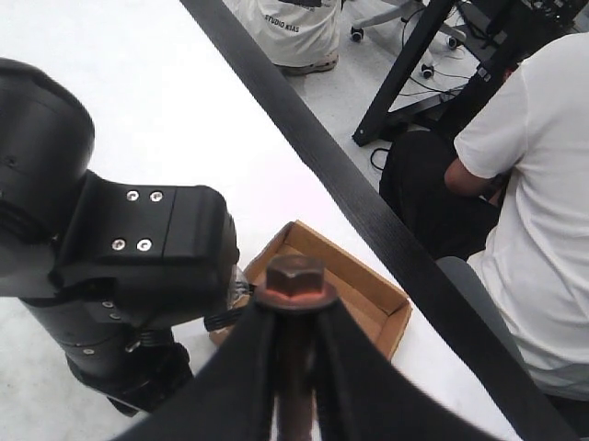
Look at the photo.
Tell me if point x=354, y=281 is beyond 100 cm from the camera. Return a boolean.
false
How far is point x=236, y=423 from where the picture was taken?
6.3 cm
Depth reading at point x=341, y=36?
211.4 cm
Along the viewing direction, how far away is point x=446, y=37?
232.1 cm
